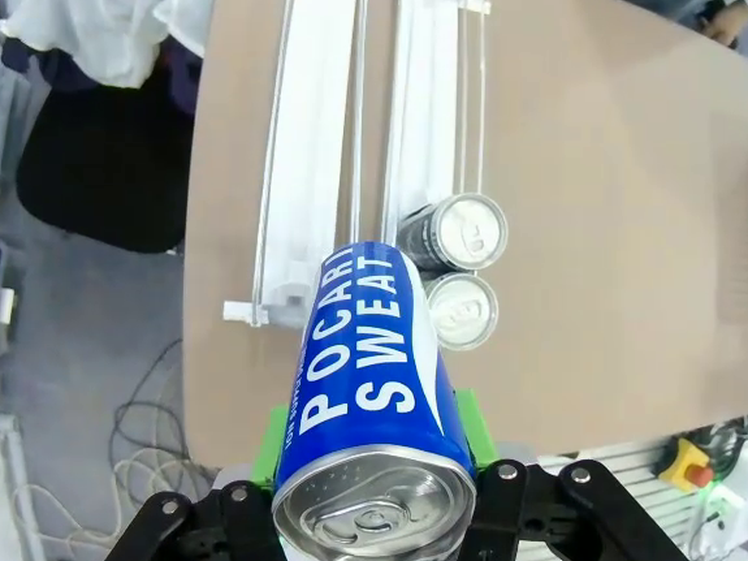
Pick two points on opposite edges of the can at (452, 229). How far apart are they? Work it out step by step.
Physical size ≈ 5.1 cm
Edge pixels: (451, 197), (454, 270)
Apparent size = √((454 - 451)² + (270 - 197)²) = 73 px
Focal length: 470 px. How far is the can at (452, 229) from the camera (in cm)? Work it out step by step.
Depth = focal length · physical size / apparent size = 470 · 5.1 / 73 = 32.8 cm
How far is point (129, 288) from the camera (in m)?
1.289
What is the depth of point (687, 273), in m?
0.516
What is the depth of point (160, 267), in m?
1.302
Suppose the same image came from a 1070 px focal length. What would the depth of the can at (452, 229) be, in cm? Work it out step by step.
Depth = focal length · physical size / apparent size = 1070 · 5.1 / 73 = 74.8 cm
